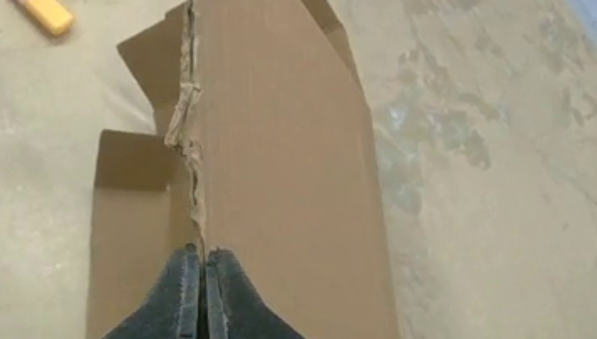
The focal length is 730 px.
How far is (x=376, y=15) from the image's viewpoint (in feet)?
2.27

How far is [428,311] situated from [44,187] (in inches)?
12.22

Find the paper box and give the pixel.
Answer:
(279, 118)

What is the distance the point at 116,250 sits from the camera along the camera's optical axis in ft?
1.76

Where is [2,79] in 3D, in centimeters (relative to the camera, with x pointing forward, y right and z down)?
(56.5, -24.1, -7.2)

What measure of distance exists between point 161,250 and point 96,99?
0.14 m

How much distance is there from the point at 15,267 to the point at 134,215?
0.310ft

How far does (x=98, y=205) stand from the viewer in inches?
21.46

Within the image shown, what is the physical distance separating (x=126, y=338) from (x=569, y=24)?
742mm

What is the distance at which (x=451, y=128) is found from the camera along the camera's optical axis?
663 millimetres

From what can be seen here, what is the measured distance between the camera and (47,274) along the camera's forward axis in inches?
20.34

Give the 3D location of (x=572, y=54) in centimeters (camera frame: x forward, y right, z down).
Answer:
(73.7, 26.5, -11.3)

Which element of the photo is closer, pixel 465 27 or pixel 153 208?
pixel 153 208

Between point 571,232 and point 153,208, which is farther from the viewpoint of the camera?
point 571,232

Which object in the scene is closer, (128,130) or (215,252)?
(215,252)

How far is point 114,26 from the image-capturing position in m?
0.61

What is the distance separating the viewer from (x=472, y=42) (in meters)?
0.71

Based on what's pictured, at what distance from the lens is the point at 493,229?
632 millimetres
